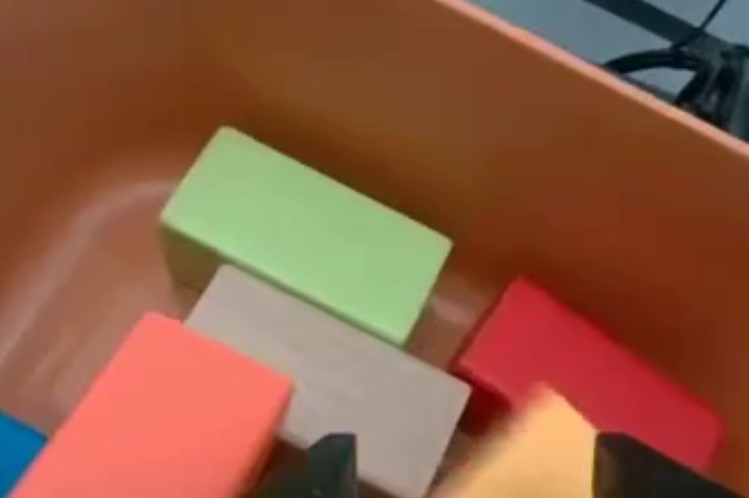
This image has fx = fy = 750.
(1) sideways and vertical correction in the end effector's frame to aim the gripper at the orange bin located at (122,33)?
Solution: It's 7.0 cm left and 6.0 cm up in the gripper's frame.
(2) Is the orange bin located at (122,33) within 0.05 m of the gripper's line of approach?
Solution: No
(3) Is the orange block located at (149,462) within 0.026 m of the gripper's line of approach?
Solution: No
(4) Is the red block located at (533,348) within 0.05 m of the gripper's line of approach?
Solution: Yes
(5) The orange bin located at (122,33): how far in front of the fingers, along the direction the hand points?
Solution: About 7.4 cm along the axis.
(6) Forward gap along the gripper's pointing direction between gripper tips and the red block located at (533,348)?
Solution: 6.5 cm along the approach axis.
